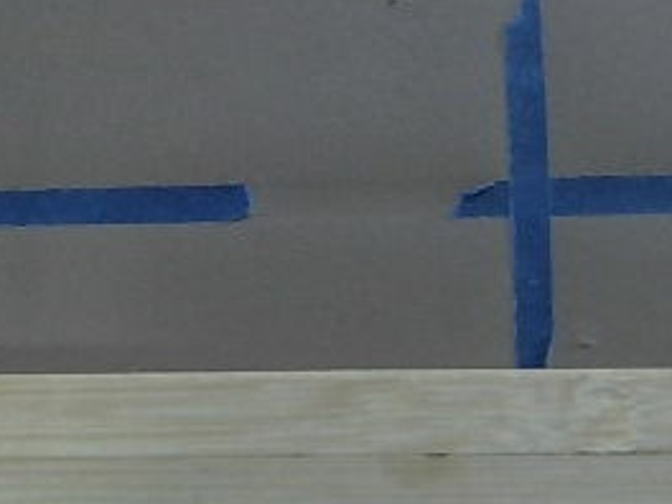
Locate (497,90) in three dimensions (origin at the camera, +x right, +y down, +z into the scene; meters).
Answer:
(0.042, -0.042, 0.308)

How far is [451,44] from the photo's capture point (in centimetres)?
30.9

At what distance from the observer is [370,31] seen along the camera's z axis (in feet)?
1.02

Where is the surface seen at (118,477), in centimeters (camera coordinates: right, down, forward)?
(-5.4, 5.6, 29.4)

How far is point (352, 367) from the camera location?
12.12 inches

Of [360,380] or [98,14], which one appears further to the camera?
[98,14]

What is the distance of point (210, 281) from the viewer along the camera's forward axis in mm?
311

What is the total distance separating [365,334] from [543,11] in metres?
0.10

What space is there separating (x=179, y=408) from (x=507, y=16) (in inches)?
5.18

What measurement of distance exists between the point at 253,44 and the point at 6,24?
6.9 centimetres

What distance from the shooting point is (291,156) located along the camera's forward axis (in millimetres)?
311

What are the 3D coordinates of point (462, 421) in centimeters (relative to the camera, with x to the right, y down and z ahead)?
(3.0, 4.0, 29.0)

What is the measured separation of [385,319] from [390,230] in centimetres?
2.3

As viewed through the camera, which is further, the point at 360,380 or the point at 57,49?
the point at 57,49

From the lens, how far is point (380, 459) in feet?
0.95

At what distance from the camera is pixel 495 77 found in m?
0.31

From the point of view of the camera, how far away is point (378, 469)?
0.29 meters

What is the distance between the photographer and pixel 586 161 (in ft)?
1.01

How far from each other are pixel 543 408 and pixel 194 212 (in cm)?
10.1

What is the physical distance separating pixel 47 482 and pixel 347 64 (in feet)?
0.43
